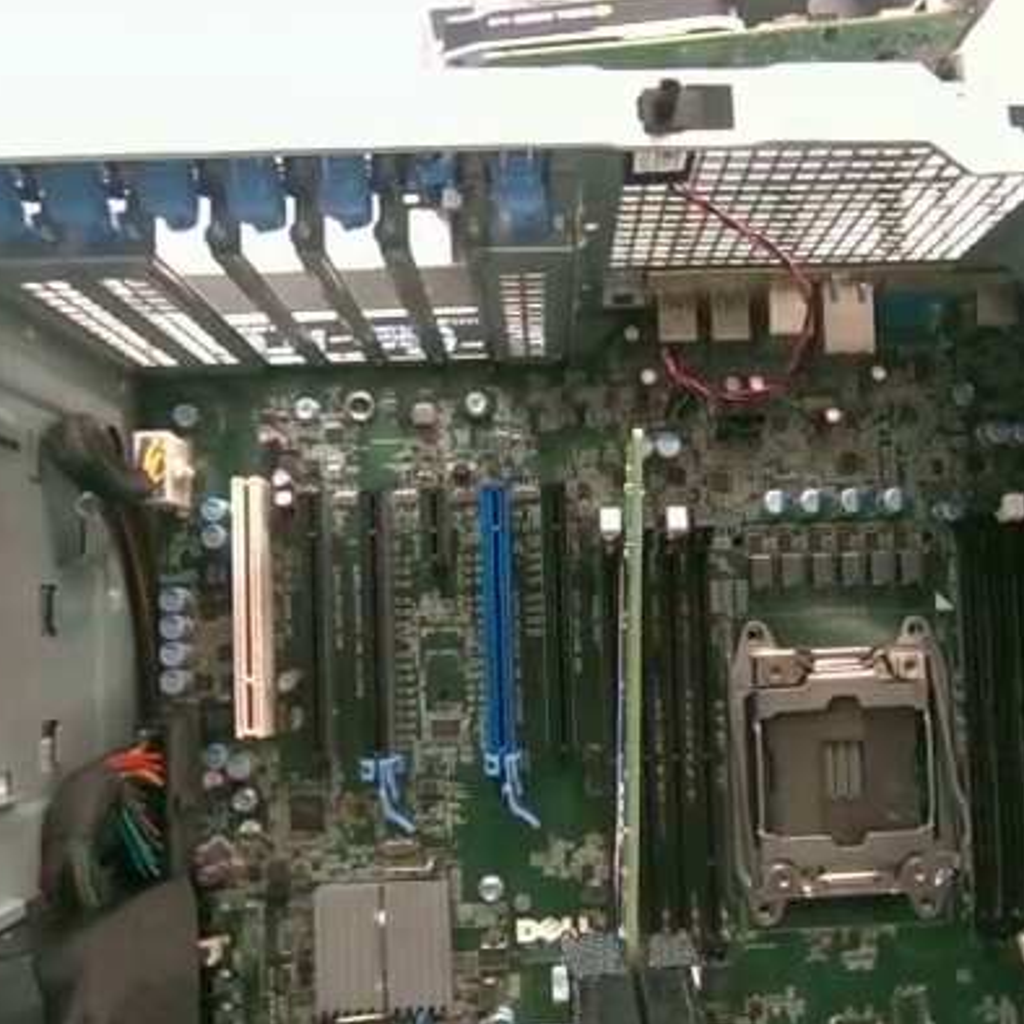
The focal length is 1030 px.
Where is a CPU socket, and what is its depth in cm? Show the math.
Pixel: (845, 796)
Opposite edges: (843, 649), (848, 896)
Apparent size = √((848 - 843)² + (896 - 649)²) = 247 px
Real size ≈ 8.3 cm
Distance from the camera = focal length · real size / apparent size = 1030 · 8.3 / 247 = 34.6 cm
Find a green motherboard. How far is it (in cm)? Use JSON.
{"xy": [435, 780], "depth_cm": 34.6}
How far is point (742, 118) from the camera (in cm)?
20.7
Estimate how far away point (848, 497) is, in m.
0.349
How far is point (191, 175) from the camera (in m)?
0.230
